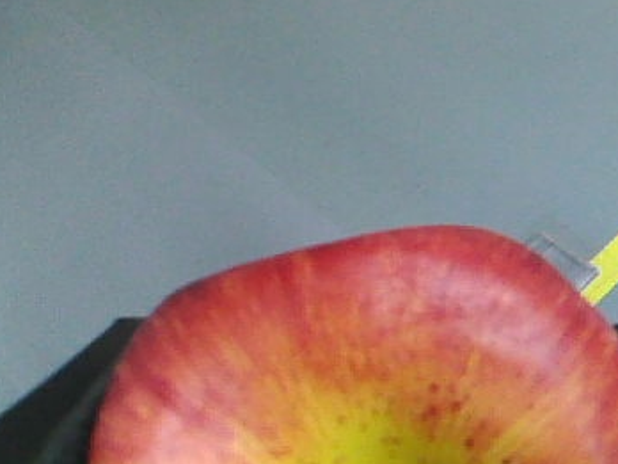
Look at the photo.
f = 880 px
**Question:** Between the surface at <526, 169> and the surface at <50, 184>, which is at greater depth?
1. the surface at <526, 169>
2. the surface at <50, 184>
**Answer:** 2

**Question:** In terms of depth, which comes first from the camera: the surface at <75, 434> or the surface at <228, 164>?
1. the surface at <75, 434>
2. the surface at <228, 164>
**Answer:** 1

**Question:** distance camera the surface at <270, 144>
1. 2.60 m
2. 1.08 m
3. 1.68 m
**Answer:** 3

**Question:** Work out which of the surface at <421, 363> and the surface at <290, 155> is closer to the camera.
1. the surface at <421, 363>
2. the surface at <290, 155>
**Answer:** 1

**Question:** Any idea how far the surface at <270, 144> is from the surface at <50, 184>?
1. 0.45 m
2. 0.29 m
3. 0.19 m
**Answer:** 1

